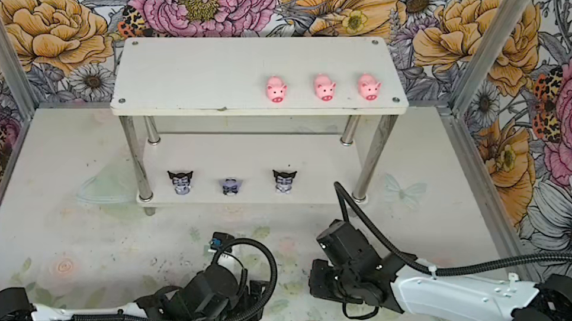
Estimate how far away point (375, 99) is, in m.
0.755
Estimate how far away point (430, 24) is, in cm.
109.2
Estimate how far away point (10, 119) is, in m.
1.169
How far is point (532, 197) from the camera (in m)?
0.999
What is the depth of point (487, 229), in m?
0.999
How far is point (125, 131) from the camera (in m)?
0.789
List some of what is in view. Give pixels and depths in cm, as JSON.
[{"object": "small purple figure toy", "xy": [230, 187], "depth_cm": 94.0}, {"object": "purple black-eared figure toy", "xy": [182, 185], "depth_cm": 94.2}, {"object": "black purple figure toy", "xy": [283, 181], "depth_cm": 94.2}]
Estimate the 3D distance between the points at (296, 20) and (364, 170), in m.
0.394
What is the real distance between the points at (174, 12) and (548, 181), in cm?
89.4
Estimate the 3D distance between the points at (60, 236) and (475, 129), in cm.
109.0
